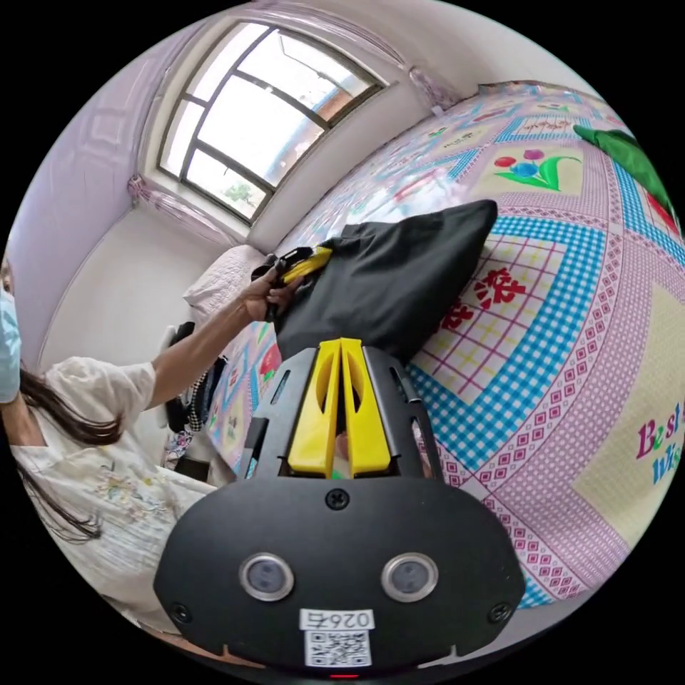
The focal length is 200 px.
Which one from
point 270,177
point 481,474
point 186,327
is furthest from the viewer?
point 270,177

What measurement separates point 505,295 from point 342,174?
2.199 m

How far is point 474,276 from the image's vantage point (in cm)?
22.5

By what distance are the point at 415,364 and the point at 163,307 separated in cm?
311.8

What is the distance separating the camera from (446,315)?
0.235 meters

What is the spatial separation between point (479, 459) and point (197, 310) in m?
2.732

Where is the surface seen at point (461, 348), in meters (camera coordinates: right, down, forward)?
(0.136, 0.001, 0.204)

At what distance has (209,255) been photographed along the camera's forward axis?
8.000ft

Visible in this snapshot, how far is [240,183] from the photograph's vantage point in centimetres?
186.3

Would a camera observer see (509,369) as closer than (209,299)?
Yes

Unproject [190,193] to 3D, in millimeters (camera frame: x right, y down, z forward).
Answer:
(-2100, -2135, 1799)

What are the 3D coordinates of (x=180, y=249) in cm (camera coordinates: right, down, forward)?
(-237.0, -143.7, 215.6)

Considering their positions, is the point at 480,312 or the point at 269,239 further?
the point at 269,239

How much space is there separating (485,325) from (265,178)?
2.835 m

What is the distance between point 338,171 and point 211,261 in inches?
85.19

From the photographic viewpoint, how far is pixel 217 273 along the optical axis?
6.793 feet

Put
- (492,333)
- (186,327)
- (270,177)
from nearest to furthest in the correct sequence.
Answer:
(492,333) → (186,327) → (270,177)

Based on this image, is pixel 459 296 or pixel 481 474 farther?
pixel 459 296

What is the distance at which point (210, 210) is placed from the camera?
2.021m

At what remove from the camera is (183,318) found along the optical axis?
2193 mm

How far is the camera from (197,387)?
1095mm

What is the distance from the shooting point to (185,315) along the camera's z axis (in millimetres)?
2228

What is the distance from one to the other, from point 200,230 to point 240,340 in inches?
89.04
